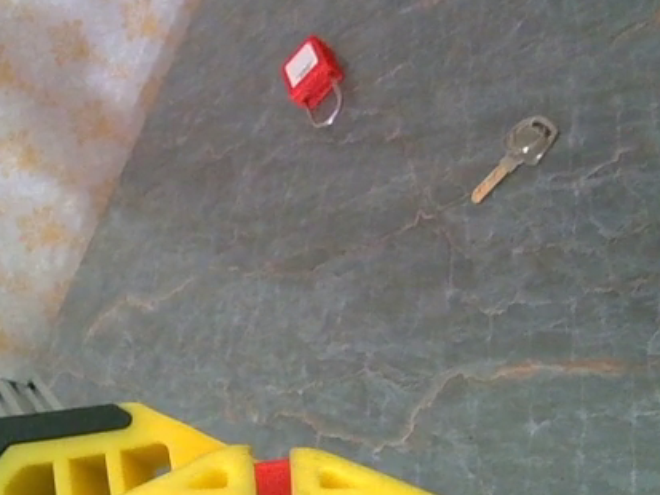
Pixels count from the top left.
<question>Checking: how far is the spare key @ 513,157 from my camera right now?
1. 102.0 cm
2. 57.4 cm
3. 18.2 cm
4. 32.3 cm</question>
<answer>4.</answer>
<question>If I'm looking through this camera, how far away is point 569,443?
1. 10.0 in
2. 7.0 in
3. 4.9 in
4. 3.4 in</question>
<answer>1.</answer>
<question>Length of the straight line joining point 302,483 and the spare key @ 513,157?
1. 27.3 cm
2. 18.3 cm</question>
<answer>1.</answer>
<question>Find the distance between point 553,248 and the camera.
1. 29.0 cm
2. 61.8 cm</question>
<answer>1.</answer>
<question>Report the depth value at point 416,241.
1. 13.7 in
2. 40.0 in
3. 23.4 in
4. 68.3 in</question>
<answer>1.</answer>
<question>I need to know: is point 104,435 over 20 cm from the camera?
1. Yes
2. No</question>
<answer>2.</answer>
